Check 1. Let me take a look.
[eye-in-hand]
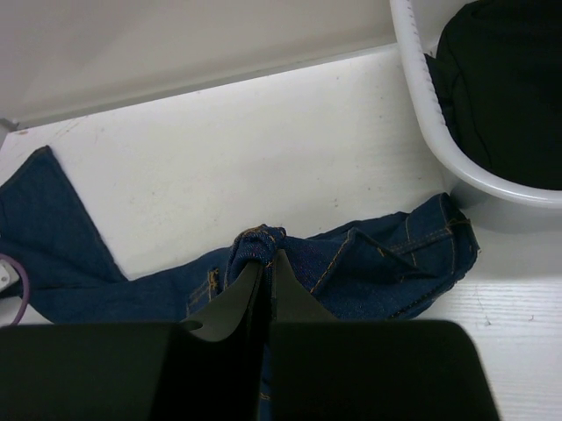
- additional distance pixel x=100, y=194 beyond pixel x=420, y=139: 0.161 meters.
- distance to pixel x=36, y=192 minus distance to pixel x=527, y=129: 0.342 meters.
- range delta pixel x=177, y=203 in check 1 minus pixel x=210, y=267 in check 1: 0.088 meters.
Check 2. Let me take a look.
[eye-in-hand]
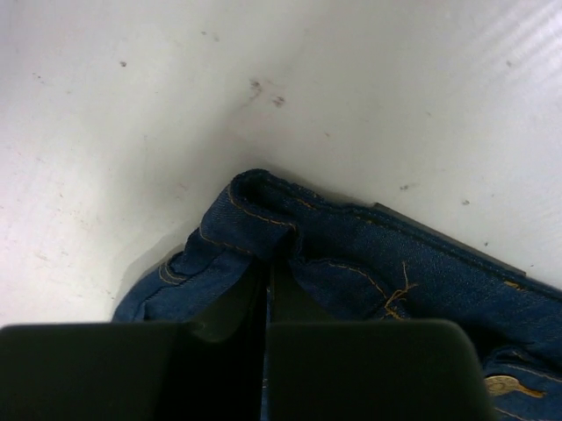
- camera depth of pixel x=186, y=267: 0.160 meters.
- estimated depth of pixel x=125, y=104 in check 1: 0.681 meters.
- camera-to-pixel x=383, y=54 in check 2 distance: 0.089 meters.
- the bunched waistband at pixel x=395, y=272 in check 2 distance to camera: 0.133 meters.
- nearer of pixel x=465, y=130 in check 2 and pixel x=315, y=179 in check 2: Pixel x=465, y=130 in check 2.
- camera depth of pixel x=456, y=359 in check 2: 0.031 meters.
